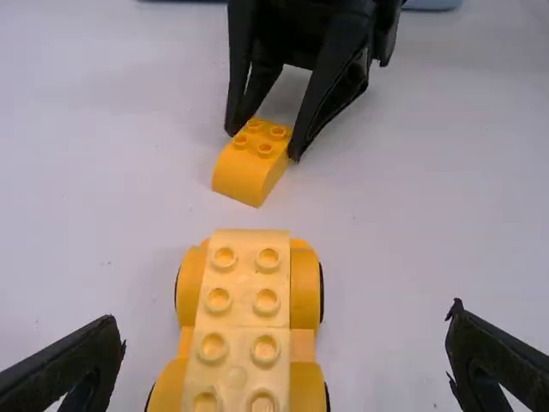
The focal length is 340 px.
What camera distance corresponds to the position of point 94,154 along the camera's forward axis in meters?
0.22

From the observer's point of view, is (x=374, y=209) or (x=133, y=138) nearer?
(x=374, y=209)

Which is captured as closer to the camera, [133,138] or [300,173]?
[300,173]

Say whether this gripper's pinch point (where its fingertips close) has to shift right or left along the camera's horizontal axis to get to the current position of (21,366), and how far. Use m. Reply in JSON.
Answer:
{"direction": "left", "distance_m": 0.052}

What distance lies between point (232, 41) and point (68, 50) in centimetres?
21.0

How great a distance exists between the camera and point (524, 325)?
0.15 m

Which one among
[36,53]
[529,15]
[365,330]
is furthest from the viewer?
[529,15]

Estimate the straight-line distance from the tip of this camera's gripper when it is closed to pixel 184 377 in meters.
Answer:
0.04

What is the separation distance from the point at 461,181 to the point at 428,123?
0.191 ft

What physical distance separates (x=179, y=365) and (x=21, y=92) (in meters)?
0.28

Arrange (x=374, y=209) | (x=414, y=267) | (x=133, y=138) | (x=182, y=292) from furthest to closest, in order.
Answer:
(x=133, y=138) → (x=374, y=209) → (x=414, y=267) → (x=182, y=292)

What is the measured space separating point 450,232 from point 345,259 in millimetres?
63

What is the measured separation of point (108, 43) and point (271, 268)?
1.019 ft

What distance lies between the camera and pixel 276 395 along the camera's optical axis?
0.317 ft

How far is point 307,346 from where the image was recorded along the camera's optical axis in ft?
0.40

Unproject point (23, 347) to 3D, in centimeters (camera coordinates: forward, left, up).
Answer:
(14.4, 11.2, -6.0)

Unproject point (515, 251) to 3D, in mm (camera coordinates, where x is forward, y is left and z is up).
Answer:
(176, -124, -23)

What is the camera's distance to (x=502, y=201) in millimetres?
197

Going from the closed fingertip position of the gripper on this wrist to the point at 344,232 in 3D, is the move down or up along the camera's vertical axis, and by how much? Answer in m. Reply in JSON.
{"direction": "up", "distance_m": 0.022}

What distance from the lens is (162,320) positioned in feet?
0.50

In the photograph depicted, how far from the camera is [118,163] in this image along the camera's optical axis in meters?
0.21

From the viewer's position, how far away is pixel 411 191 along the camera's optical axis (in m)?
0.20

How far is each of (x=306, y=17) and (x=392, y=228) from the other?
0.437 feet

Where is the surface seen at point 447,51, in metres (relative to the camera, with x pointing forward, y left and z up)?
(0.309, -0.154, 0.147)

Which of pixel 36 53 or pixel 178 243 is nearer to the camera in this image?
pixel 178 243

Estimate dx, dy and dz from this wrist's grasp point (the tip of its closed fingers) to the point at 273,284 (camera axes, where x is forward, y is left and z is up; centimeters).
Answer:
(2.5, 0.4, 0.8)

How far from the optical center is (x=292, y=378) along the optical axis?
10.7cm
